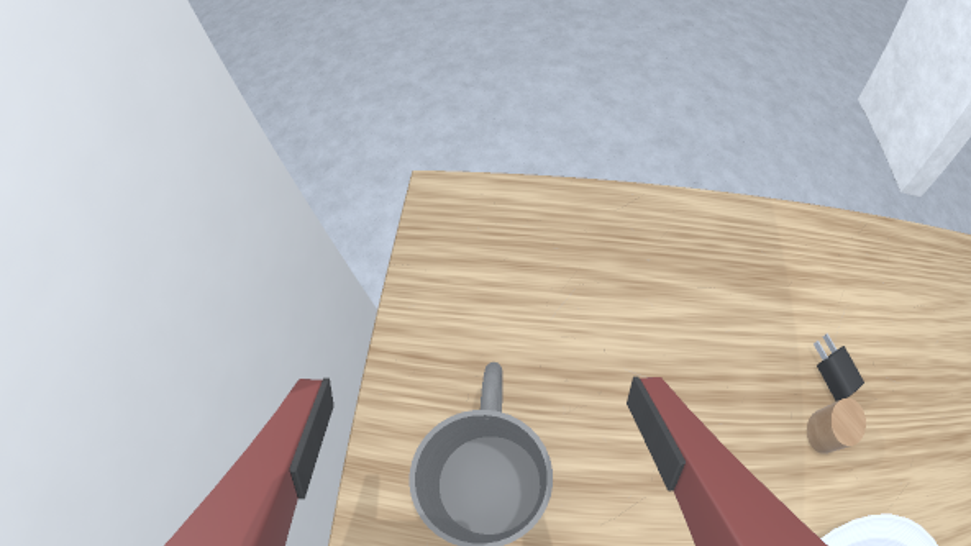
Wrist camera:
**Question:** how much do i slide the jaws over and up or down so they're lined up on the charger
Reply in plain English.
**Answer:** 28.5 centimeters to the right and 9.0 centimeters down.

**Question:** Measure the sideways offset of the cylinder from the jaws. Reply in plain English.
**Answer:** Close to 26.0 centimeters to the right.

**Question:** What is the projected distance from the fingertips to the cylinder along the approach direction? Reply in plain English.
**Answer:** Something like 7.4 centimeters.

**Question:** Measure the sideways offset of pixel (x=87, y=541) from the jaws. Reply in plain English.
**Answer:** I'd say 25.9 centimeters to the left.

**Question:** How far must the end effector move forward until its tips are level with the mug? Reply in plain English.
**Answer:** 11.7 centimeters in the pointing direction.

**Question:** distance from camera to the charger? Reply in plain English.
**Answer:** Roughly 26.8 centimeters from the viewpoint.

